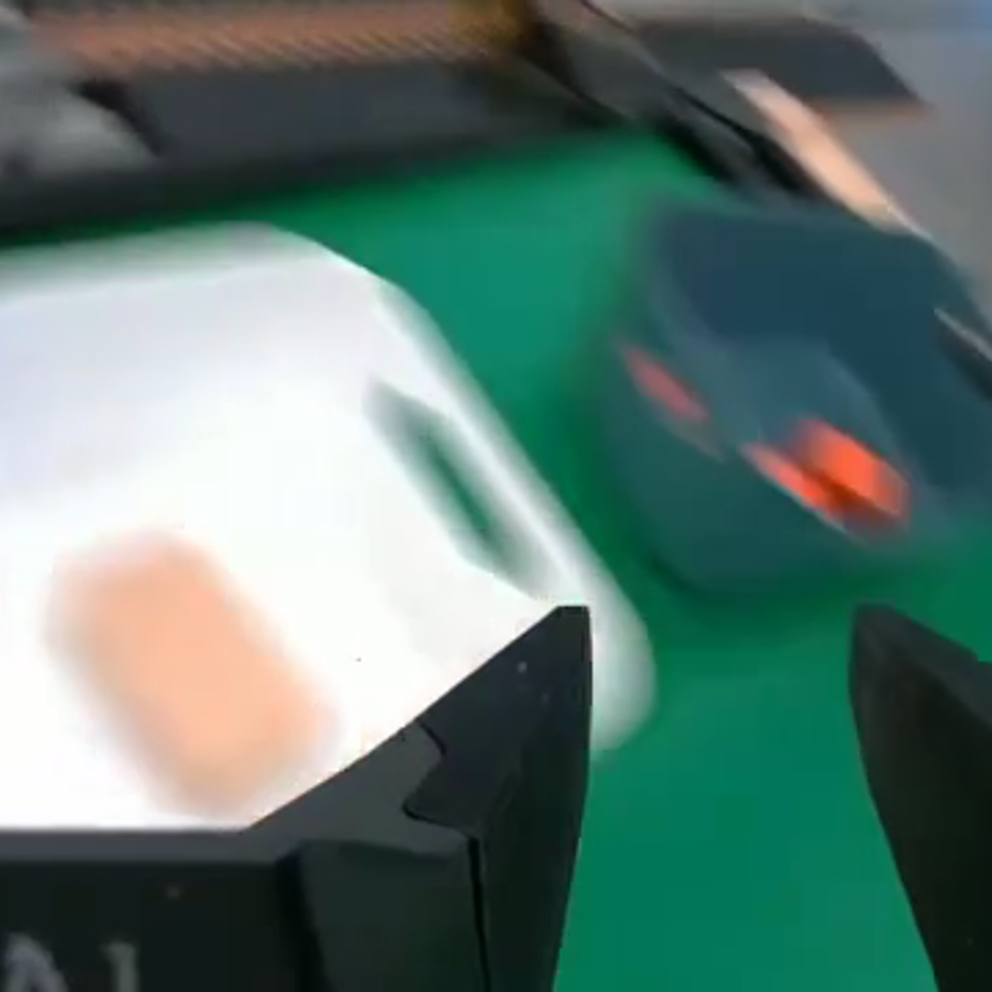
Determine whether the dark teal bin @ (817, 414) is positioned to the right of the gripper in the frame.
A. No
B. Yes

B. Yes

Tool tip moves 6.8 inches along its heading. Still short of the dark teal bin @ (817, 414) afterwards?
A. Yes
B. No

A. Yes

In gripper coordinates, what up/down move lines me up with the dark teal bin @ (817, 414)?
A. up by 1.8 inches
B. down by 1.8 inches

B. down by 1.8 inches

